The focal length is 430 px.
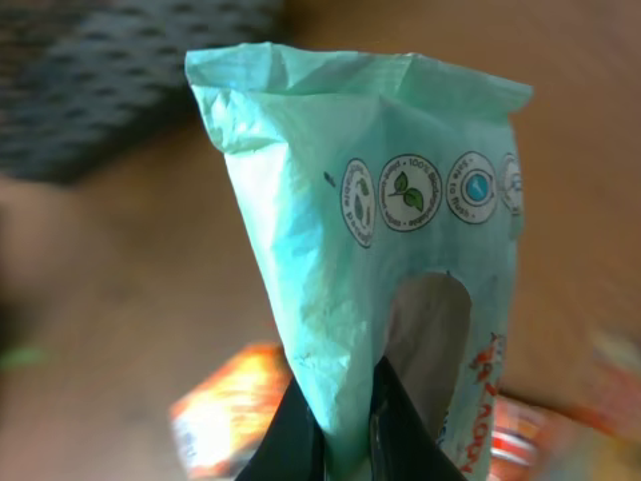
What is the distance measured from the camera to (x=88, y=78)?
389 mm

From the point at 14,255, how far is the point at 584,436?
52.2cm

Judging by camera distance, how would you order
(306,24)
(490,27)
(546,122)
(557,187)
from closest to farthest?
(557,187), (546,122), (490,27), (306,24)

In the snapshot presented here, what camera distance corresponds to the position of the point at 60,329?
1.267ft

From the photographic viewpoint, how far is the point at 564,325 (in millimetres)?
235

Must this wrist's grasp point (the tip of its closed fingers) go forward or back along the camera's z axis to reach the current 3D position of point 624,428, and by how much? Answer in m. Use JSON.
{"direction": "forward", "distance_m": 0.111}

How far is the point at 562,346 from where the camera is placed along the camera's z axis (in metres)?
0.231

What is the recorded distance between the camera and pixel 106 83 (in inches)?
15.74

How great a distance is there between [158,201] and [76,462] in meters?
0.220

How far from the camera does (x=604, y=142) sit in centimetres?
26.7

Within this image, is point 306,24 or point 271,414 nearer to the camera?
point 271,414

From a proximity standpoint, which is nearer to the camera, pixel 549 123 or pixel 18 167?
pixel 549 123

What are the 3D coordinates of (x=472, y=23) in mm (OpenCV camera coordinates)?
(125, -178, 349)

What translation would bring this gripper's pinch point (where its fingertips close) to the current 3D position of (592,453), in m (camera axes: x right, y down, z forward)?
(0.131, 0.070, 0.112)

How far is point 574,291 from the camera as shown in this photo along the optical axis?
9.42 inches

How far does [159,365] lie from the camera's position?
1.082 feet

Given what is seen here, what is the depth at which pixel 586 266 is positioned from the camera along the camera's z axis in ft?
0.794

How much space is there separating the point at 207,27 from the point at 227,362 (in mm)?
295

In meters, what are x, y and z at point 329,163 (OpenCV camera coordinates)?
(0.002, -0.013, 0.076)

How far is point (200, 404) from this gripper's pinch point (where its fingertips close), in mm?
203

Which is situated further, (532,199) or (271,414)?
(532,199)

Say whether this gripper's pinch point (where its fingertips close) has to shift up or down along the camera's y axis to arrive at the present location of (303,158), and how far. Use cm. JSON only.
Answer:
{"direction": "up", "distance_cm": 4.8}

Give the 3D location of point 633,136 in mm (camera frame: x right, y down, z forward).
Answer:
(195, -64, 261)

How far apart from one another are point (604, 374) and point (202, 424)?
0.226 m

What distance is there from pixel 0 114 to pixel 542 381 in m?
0.469

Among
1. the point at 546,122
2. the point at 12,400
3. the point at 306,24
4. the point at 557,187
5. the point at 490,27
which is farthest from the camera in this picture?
the point at 306,24

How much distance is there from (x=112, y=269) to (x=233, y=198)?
0.130 metres
